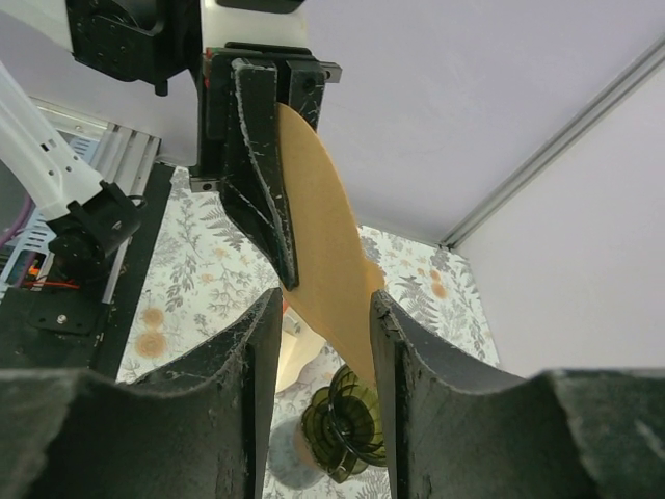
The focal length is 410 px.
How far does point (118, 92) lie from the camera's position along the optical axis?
2.286ft

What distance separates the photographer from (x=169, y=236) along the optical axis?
0.661 meters

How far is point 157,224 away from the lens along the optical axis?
26.20 inches

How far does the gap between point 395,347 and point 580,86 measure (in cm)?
85.1

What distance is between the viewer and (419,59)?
0.684m

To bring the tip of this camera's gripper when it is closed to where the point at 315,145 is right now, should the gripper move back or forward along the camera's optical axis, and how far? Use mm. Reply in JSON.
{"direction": "forward", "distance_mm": 52}

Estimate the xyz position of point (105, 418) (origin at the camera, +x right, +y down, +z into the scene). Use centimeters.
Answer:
(-2.1, 1.6, 3.8)

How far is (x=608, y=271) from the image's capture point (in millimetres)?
696

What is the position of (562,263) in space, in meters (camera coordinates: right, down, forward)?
(0.447, 0.024, 0.778)

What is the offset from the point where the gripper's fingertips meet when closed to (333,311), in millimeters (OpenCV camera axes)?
(3, 14, 65)

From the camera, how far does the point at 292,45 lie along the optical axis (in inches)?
8.93

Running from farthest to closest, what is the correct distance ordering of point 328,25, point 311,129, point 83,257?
point 328,25 → point 83,257 → point 311,129

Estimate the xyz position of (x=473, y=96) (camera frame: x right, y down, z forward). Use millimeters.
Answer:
(262, -284, 744)

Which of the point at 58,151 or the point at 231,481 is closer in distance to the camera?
the point at 231,481

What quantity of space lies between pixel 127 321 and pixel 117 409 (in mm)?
582

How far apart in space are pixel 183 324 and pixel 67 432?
591 millimetres

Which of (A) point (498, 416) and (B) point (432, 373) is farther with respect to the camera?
(B) point (432, 373)

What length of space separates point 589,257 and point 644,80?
32.1cm

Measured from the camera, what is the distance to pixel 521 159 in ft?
2.855

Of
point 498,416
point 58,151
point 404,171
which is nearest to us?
point 498,416

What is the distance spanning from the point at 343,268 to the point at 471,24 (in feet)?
2.019

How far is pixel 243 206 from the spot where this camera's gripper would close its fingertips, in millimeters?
127

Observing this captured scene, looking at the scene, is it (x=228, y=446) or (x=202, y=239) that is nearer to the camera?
(x=228, y=446)

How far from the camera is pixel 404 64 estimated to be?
0.690 m

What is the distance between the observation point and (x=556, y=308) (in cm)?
77.0

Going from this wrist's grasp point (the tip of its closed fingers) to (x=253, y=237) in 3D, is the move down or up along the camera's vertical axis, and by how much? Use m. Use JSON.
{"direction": "up", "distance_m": 0.026}

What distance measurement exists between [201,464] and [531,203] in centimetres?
93.9
